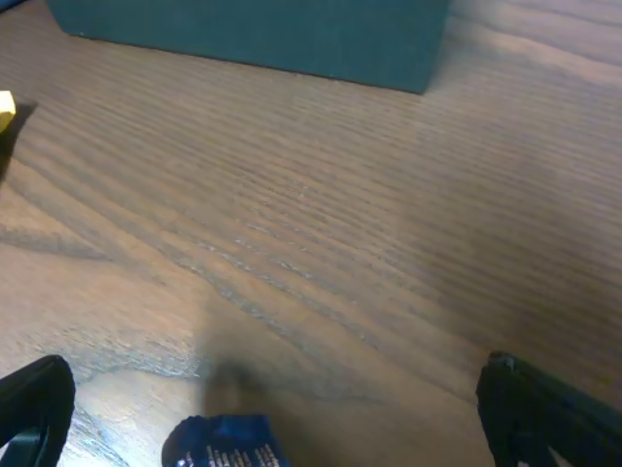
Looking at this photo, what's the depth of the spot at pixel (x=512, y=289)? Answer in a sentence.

From the lens, the spot at pixel (x=512, y=289) is about 162 mm away.

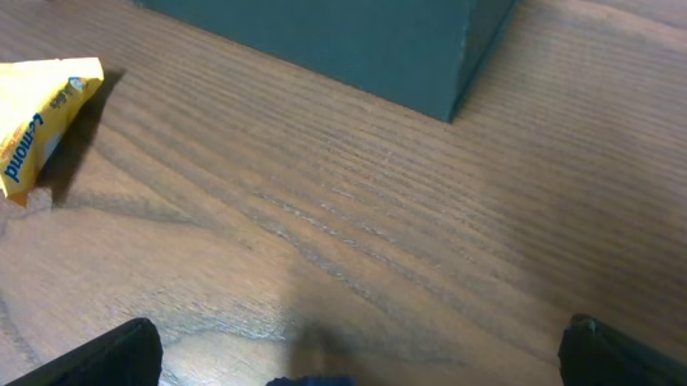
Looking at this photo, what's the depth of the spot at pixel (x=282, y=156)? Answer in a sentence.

From the lens, the spot at pixel (x=282, y=156) is about 184 mm away.

